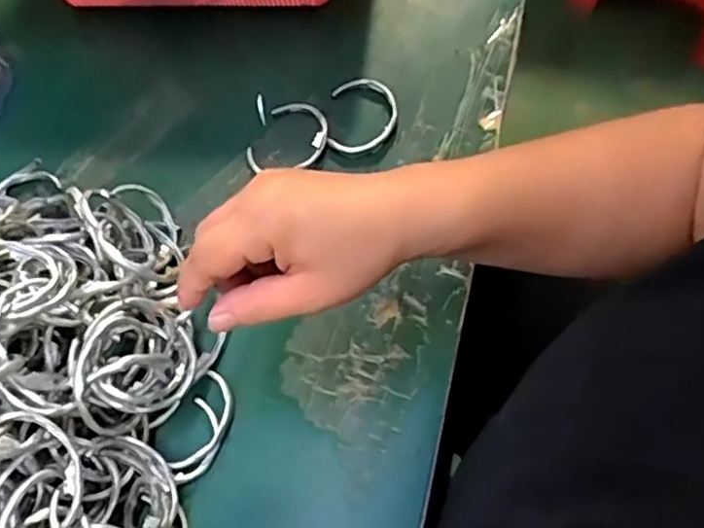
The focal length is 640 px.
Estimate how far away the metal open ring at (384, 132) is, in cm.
48.6
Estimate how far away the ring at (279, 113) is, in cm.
48.4
